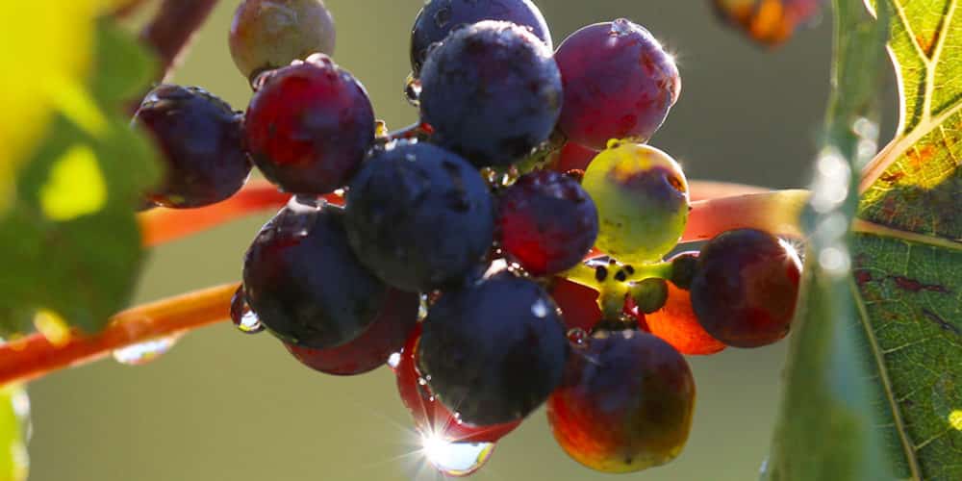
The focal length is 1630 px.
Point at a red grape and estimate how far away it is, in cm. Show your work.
Pixel: (310, 126)
Edges: (295, 192), (324, 55)
Apparent size = sqrt((324 - 295)**2 + (192 - 55)**2) = 140 px
Actual size ~ 1.3 cm
Depth = focal length * actual size / apparent size = 1630 * 1.3 / 140 = 15.1 cm
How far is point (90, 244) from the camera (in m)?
0.13
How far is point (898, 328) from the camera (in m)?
0.17
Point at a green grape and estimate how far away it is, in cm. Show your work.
Pixel: (637, 201)
Edges: (623, 142), (650, 261)
Apparent size = sqrt((650 - 623)**2 + (261 - 142)**2) = 122 px
Actual size ~ 1.2 cm
Depth = focal length * actual size / apparent size = 1630 * 1.2 / 122 = 16.0 cm
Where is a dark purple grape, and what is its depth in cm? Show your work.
Pixel: (493, 350)
Edges: (441, 398), (550, 298)
Apparent size = sqrt((550 - 441)**2 + (398 - 298)**2) = 148 px
Actual size ~ 1.3 cm
Depth = focal length * actual size / apparent size = 1630 * 1.3 / 148 = 14.3 cm
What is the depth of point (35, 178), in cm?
12.0
